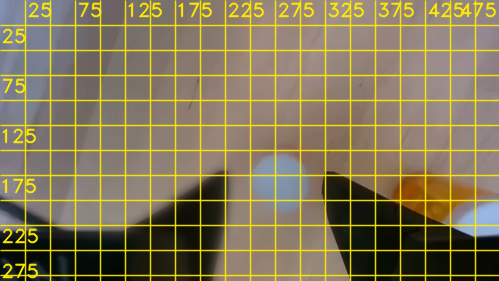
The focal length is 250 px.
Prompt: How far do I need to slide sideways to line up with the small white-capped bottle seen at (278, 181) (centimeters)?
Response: right: 0.2 centimeters

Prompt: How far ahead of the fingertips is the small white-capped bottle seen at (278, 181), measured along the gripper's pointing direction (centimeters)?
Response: 0.7 centimeters

